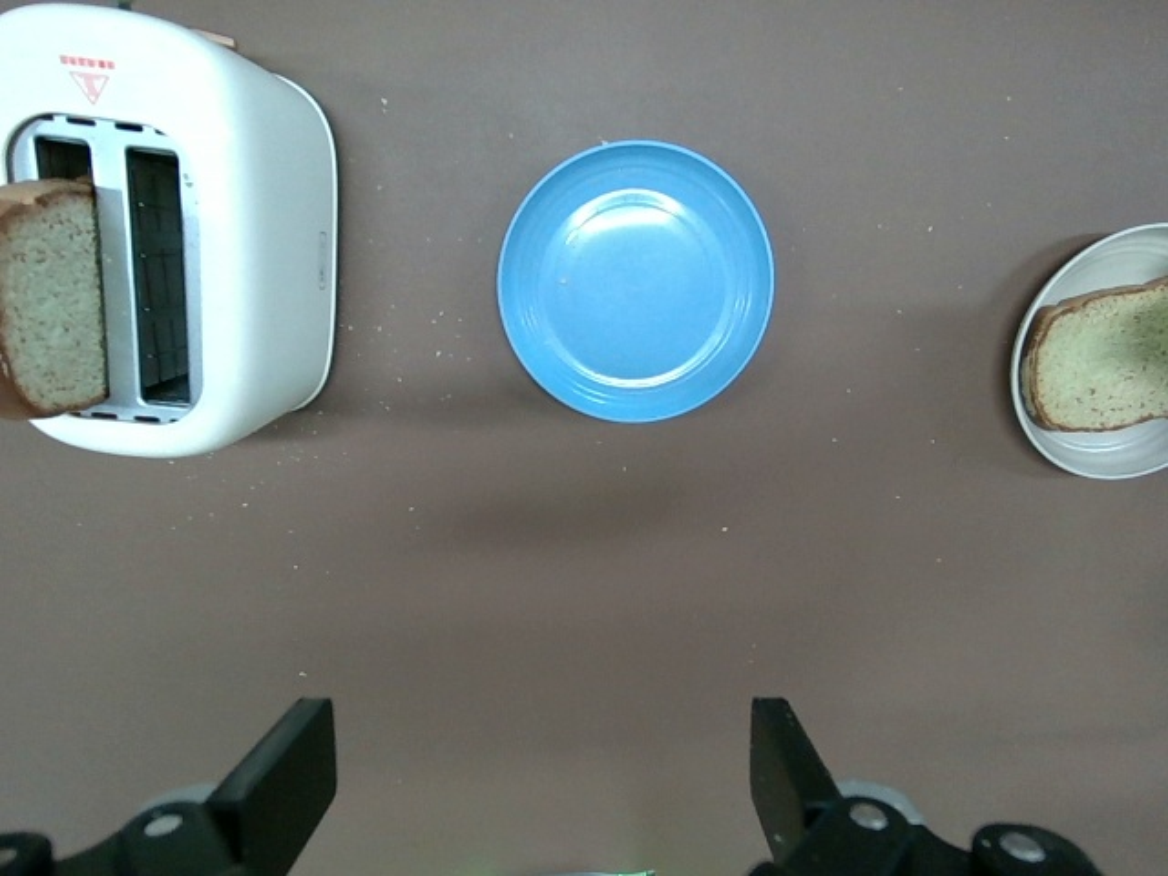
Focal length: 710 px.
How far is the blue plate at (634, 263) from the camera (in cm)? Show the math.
True size ≈ 19.6 cm
Edge pixels: (636, 141), (636, 420)
Size in pixels = 420 - 141 = 279 px
Distance = focal length × true size / size in pixels = 710 × 19.6 / 279 = 49.9 cm
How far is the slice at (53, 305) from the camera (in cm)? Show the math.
True size ≈ 10.9 cm
Edge pixels: (53, 179), (53, 415)
Size in pixels = 415 - 179 = 236 px
Distance = focal length × true size / size in pixels = 710 × 10.9 / 236 = 32.8 cm
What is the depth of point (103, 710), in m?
0.603
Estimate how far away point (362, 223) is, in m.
0.507
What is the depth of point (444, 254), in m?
0.516
